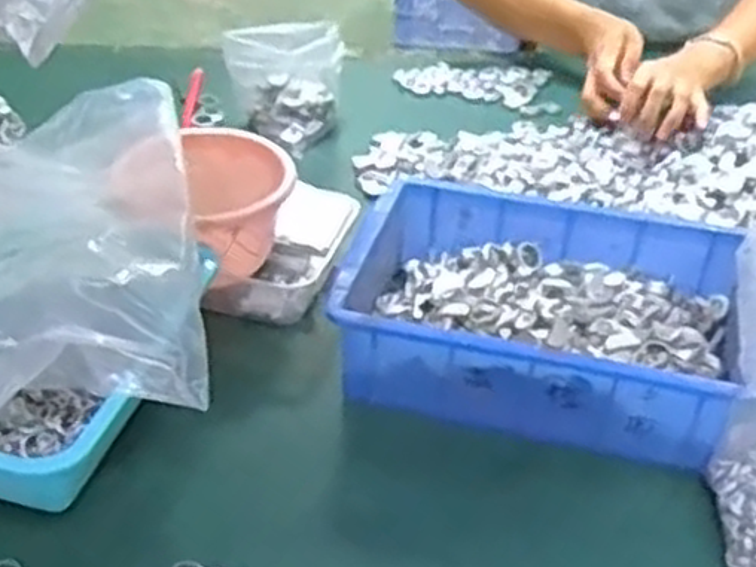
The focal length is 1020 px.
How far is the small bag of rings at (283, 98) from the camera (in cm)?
105.6
